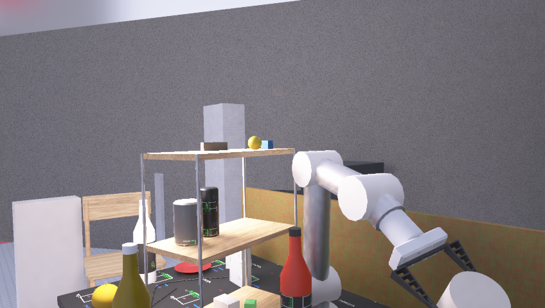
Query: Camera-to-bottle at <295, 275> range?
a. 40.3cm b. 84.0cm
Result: b
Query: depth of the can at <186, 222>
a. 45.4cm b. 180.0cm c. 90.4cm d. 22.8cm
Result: c
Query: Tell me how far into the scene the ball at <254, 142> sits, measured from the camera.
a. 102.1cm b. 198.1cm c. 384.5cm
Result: a
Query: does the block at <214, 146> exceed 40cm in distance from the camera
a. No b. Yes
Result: b
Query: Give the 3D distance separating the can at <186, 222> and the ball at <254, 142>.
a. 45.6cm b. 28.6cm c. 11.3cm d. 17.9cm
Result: b
